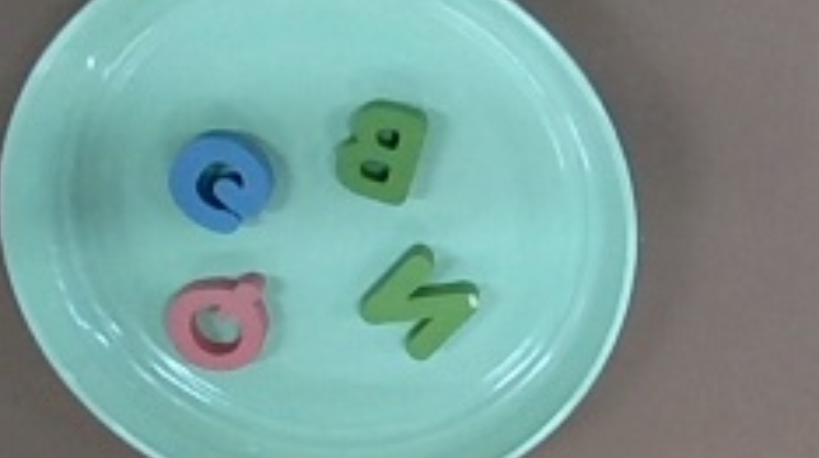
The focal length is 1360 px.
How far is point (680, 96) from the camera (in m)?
0.43
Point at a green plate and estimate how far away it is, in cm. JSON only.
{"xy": [271, 33], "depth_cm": 41.5}
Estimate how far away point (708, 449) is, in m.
0.49
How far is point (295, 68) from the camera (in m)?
0.42
